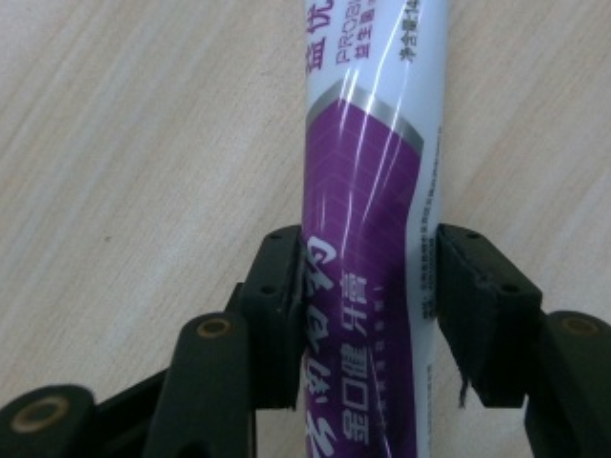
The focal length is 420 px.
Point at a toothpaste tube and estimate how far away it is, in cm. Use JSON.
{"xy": [375, 41], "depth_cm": 7.5}
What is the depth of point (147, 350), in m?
0.117
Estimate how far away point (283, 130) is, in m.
0.112
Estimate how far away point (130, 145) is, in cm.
11.3
